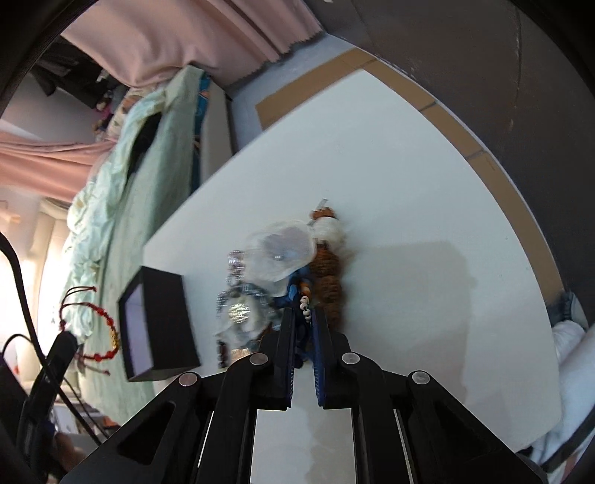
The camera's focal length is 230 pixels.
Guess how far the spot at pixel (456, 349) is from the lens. 100 mm
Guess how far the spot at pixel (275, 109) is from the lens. 966 mm
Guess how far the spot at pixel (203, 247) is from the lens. 243 mm
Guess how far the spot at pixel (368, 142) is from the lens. 161 mm
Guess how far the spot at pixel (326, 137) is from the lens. 185 mm
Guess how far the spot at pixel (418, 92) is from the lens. 589 mm
